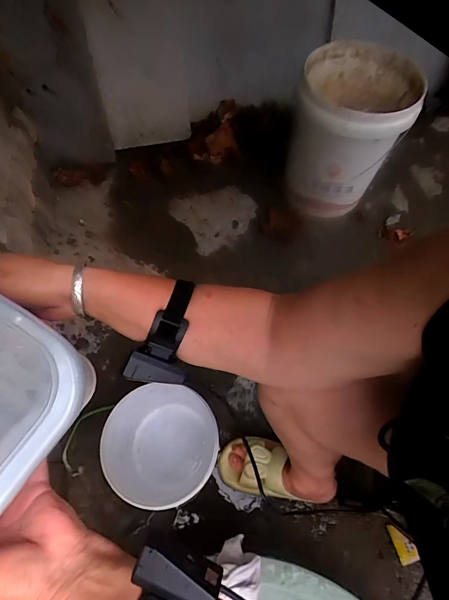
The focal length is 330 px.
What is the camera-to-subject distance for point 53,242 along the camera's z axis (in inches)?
38.32

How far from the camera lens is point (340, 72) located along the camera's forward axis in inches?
32.05

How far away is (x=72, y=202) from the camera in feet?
3.428

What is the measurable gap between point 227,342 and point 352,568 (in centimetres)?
65.1

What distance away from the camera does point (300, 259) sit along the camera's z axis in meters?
1.015

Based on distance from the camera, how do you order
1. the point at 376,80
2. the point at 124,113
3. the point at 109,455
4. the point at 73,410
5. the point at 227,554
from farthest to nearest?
the point at 124,113, the point at 376,80, the point at 109,455, the point at 227,554, the point at 73,410

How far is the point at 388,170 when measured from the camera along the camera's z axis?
107.7 centimetres

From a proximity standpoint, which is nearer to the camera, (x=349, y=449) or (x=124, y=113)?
(x=349, y=449)

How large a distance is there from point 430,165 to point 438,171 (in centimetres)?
3.4

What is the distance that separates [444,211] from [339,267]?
35.9 centimetres

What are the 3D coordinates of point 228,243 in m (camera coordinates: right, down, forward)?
(0.013, -0.170, 1.003)

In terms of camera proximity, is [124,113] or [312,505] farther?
[124,113]

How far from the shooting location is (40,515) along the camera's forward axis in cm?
30.6

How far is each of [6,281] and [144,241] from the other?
731mm

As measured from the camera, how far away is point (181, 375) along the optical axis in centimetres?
37.5

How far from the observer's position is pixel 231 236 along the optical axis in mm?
1004

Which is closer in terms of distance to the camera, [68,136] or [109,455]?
[109,455]

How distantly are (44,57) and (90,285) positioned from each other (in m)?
0.817

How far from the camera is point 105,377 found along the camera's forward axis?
0.854m

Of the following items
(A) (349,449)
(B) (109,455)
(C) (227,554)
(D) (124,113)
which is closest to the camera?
(A) (349,449)

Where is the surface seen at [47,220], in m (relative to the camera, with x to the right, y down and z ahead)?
(-0.510, -0.228, 0.957)

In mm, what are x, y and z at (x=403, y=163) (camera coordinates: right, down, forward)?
(587, -447, 1088)

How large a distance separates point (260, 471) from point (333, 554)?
23.3cm
